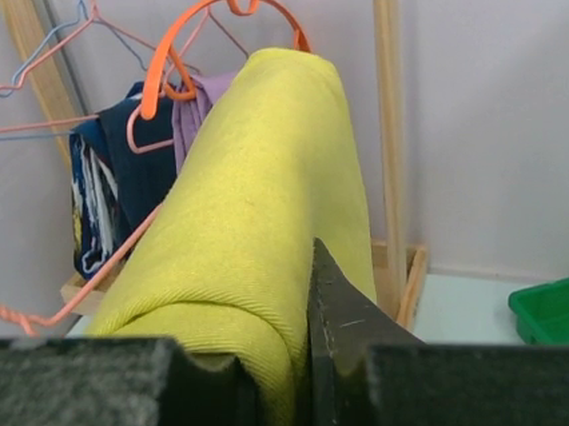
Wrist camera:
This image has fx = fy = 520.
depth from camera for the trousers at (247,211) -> 10.2 centimetres
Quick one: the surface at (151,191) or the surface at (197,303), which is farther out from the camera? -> the surface at (151,191)
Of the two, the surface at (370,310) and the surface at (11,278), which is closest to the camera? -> the surface at (370,310)
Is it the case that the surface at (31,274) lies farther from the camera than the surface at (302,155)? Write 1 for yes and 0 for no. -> 1
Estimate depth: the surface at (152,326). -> 7.9 centimetres
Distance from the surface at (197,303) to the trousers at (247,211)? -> 2.5 centimetres
